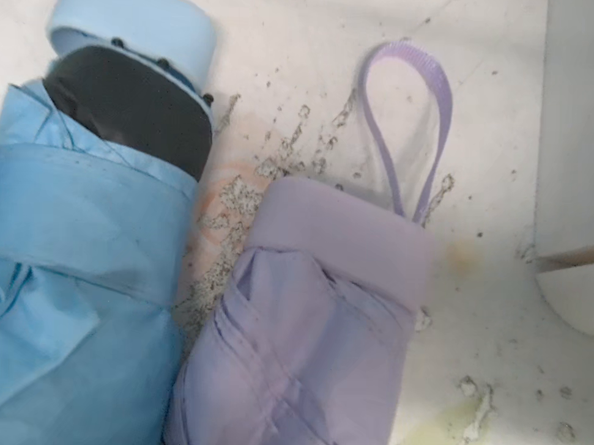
Point (106, 353) sits 8.1 cm from the camera.
The distance from the camera to point (554, 290) exceeds that to point (99, 293) by 8.0 cm.
Of point (95, 140) and point (459, 222), the lower depth value goes to point (95, 140).
Seen from the camera, point (440, 25) lies at a depth of 18.3 cm.
From the lens, point (555, 305) is about 16.6 cm away.
